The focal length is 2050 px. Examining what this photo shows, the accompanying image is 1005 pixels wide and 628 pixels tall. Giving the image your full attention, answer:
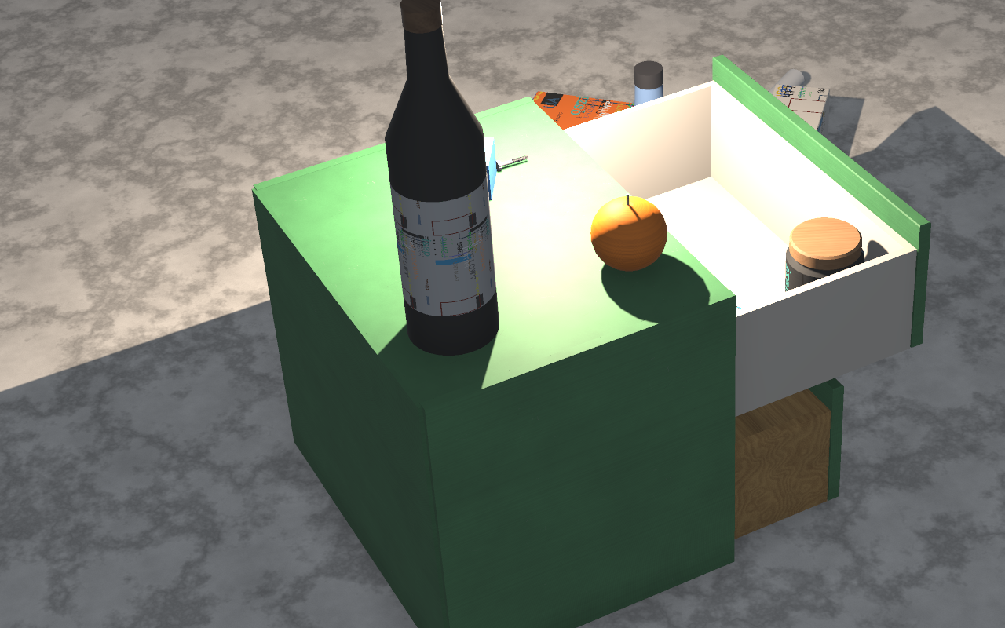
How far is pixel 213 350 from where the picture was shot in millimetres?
2182

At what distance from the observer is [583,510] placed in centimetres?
174.9

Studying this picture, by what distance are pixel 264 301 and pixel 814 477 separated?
2.207ft

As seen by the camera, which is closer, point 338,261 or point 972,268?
point 338,261

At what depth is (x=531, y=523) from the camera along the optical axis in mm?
1728

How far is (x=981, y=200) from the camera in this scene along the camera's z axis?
2309mm

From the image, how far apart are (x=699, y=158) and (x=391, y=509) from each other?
20.79 inches

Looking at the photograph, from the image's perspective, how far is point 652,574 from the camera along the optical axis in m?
1.835

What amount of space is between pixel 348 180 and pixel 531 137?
0.177 metres

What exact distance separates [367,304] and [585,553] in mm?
291

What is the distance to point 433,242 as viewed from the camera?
5.211 ft

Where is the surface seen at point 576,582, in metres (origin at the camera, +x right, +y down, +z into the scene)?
(0.065, 0.235, 1.793)

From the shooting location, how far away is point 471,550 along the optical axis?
171.1 cm

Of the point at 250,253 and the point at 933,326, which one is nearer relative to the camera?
the point at 933,326

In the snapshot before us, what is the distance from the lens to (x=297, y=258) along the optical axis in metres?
1.798

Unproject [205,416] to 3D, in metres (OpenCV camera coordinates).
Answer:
(-0.304, 0.105, 2.095)

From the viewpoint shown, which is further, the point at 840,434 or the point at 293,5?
the point at 293,5
